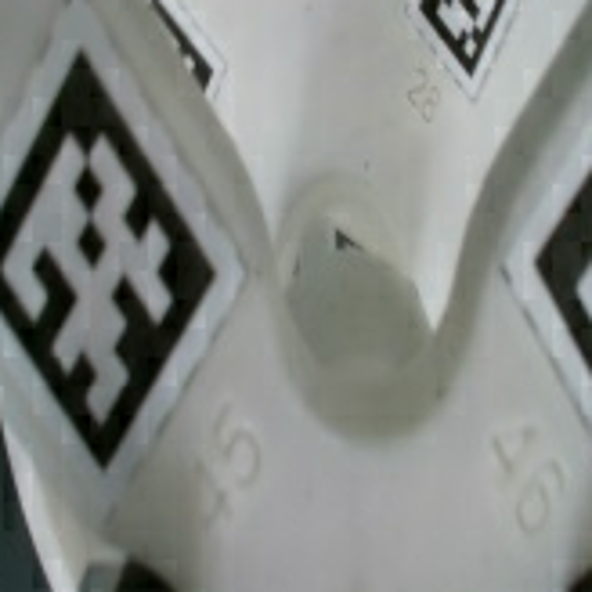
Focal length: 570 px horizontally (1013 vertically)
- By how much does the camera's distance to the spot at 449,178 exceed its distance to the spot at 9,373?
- about 4.2 in
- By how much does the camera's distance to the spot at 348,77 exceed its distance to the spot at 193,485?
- about 3.9 in
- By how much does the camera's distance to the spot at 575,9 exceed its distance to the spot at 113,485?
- about 3.6 in
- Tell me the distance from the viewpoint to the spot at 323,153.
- about 6.7 in
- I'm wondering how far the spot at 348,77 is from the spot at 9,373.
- about 4.7 in
